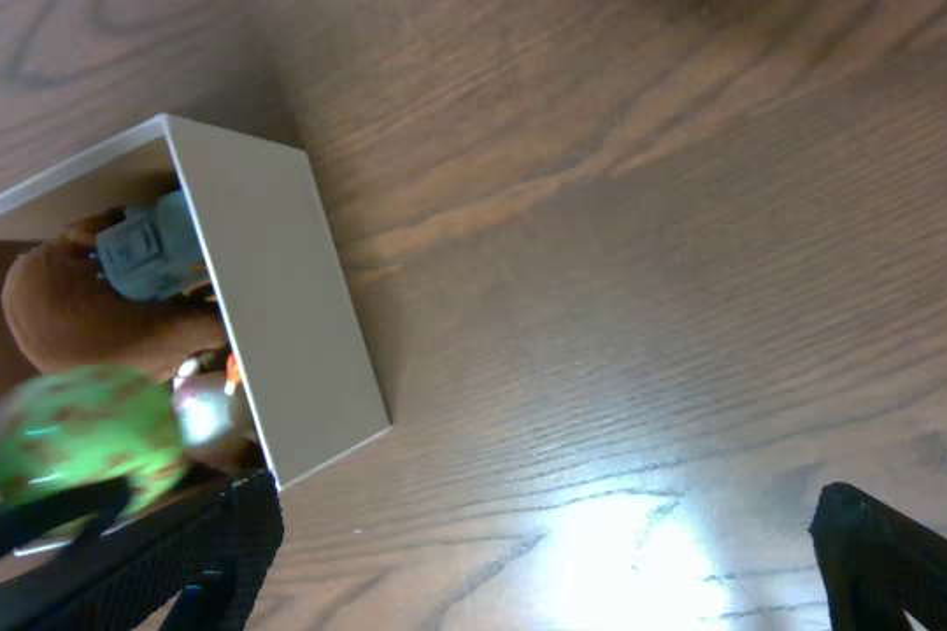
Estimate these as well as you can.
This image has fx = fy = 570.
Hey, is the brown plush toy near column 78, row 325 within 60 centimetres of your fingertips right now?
yes
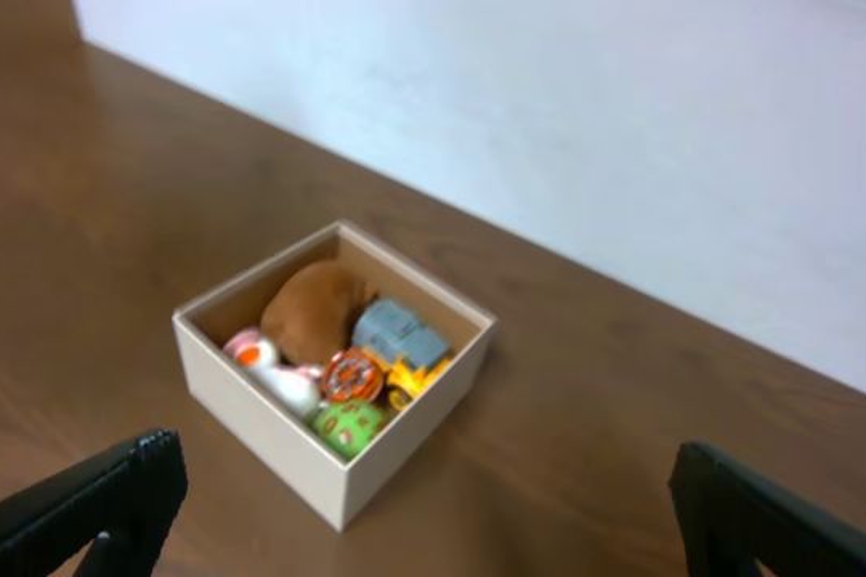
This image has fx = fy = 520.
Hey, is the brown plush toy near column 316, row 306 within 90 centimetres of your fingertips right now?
yes
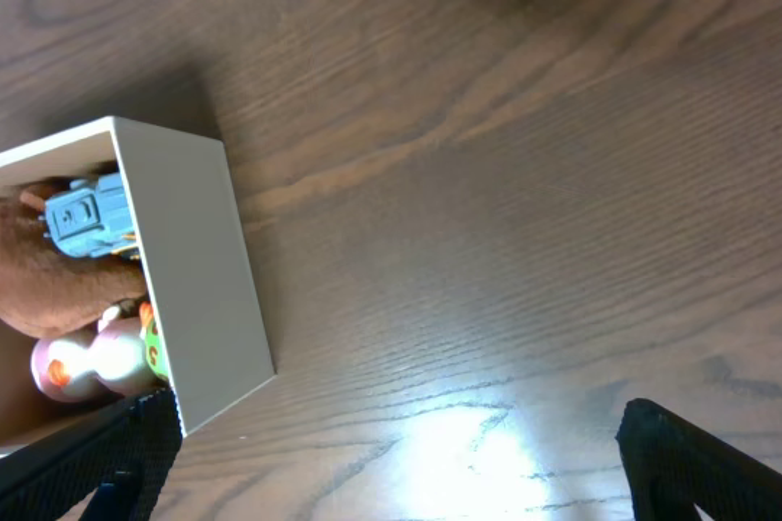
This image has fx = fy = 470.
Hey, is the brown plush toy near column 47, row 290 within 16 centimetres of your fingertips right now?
no
